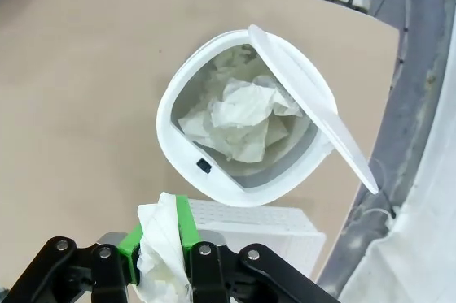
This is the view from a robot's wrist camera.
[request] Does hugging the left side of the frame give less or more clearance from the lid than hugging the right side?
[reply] More.
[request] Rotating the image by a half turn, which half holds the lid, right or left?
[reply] Left.
